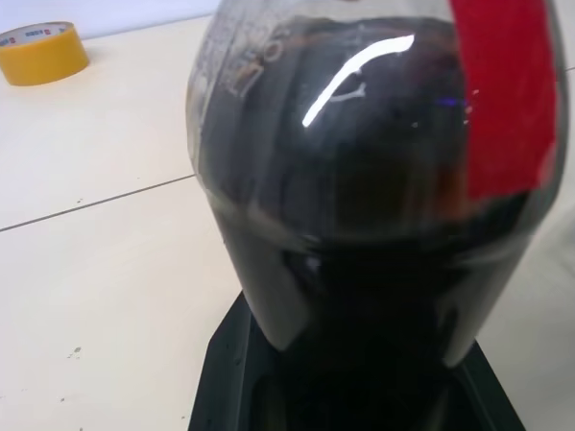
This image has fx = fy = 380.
the point at column 5, row 23 depth (from camera)	46.1 centimetres
distance between the point at column 5, row 23 and the point at column 215, row 362	57.7 centimetres
lens-to-point at column 20, row 82 distance	38.8 centimetres
depth to the point at column 61, row 349	15.4 centimetres
nearest to cam (the point at column 70, row 220|the point at column 7, row 89)	The point at column 70, row 220
the point at column 32, row 30 distance from lens	42.0 centimetres
depth at the point at column 215, row 362	6.1 centimetres
